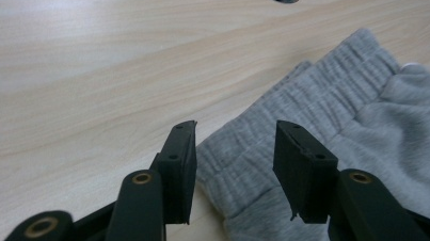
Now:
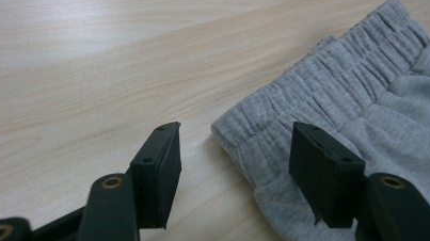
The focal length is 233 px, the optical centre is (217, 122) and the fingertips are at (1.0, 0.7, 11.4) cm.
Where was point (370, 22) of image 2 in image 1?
[340, 51]
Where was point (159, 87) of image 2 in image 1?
[138, 113]
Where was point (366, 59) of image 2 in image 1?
[336, 87]
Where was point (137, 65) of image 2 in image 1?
[116, 89]
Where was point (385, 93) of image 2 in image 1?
[350, 123]
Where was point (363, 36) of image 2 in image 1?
[333, 64]
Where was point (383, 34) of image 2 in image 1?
[352, 63]
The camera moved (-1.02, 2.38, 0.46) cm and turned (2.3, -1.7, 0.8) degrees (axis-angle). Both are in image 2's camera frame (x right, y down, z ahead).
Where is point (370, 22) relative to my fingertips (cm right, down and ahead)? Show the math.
Match in image 1: (340, 51)
Lens distortion: small
With the camera's turn undone = (340, 51) rotated by (-2.3, 1.7, -0.8) degrees = (347, 58)
Shift in y = 58 - 22 = 36 px
Pixels from centre = 58 - 122 = -64 px
Depth = (focal length * move down - pixels from centre * move ahead) / shift = (233 * 2.38 - (-64) * 0.46) / 36 = (554.54 - (-29.44)) / 36 = 583.98 / 36 = 16.2 cm
Right of the camera: about 10.8 cm
Down from the camera: about -7.1 cm
Offset = (right, down, depth) - fingertips = (10.8, -7.1, 16.2) - (1.0, 0.7, 11.4) = (9.8, -7.8, 4.8) cm
Would closing now pinch that exact spot? no
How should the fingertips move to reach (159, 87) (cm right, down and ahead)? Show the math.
Match in image 1: (138, 113)
Lens distortion: small
With the camera's turn undone = (138, 113) rotated by (-2.3, 1.7, -0.8) degrees = (146, 123)
Shift in y = 123 - 87 = 36 px
Pixels from centre = 123 - 122 = 1 px
Depth = (focal length * move down - pixels from centre * move ahead) / shift = (233 * 2.38 - 1 * 0.46) / 36 = (554.54 - 0.46) / 36 = 554.08 / 36 = 15.4 cm
Right of the camera = (x - centre x) * depth / focal length = (159 - 217) * 15.4 / 233 = -3.8 cm
Down from the camera = (y - centre y) * depth / focal length = (87 - 122) * 15.4 / 233 = -2.3 cm
Offset = (right, down, depth) - fingertips = (-3.8, -2.3, 15.4) - (1.0, 0.7, 11.4) = (-4.8, -3.0, 4.0) cm
Would closing now pinch that exact spot? no
